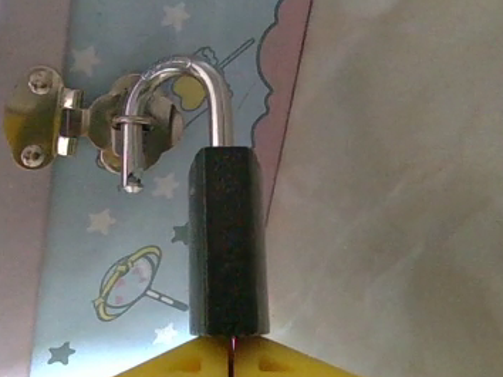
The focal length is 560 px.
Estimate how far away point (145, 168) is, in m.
0.137
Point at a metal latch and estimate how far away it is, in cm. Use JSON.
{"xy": [47, 115], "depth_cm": 13.0}
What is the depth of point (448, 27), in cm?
10.3
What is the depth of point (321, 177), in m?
0.135
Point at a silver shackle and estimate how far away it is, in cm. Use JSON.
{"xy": [181, 66], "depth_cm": 12.7}
